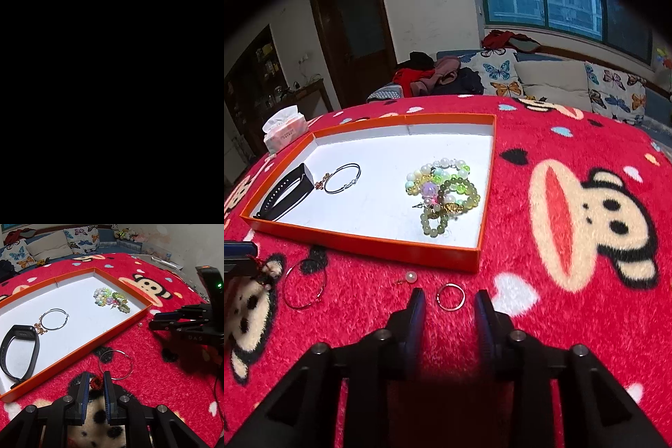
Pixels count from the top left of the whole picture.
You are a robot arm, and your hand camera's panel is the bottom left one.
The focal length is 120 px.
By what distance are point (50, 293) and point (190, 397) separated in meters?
0.34

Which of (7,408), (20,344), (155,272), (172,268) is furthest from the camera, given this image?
(172,268)

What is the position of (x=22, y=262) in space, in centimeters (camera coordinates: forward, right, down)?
(98.8, -102.5, -90.8)

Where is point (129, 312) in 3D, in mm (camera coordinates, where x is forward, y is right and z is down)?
(248, 36, -47)

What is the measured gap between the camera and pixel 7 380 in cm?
12.0

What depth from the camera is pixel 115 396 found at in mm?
81

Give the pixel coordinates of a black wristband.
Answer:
(19, 351)

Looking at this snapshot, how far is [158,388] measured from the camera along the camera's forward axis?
0.16 metres

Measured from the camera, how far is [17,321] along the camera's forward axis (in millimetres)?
182

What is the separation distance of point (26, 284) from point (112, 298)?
24.7cm

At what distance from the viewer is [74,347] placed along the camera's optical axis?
177 millimetres

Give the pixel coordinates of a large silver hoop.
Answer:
(115, 364)

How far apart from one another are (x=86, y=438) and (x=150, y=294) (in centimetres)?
34.0

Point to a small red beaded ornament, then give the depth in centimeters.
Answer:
[96,382], 13.0 centimeters

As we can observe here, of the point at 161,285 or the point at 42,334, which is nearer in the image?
the point at 42,334

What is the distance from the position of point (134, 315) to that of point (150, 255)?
715 mm

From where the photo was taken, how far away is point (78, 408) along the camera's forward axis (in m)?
0.07

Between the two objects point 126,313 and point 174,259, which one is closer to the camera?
point 126,313

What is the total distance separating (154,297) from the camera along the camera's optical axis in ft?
1.01

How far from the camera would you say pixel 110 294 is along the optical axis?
0.890ft
